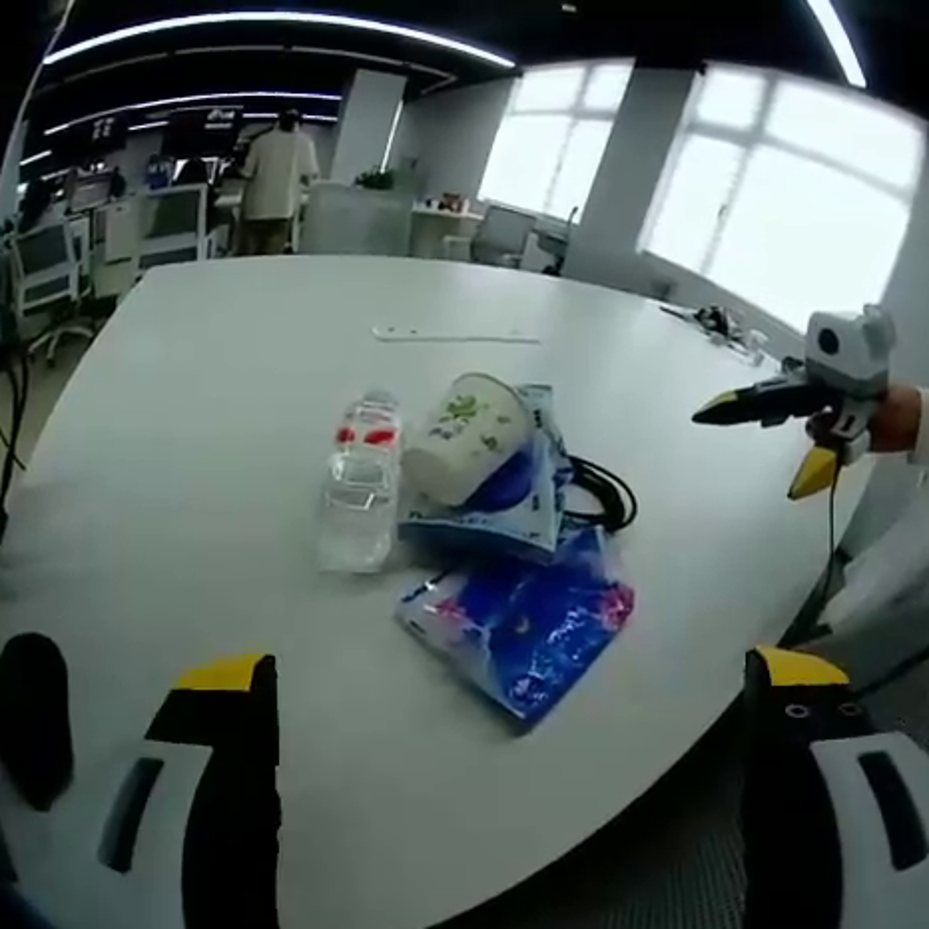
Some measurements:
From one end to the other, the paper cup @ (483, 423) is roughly 10.0 centimetres.
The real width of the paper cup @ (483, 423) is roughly 5.6 centimetres.
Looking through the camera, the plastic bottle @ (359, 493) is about 24.4 centimetres away.
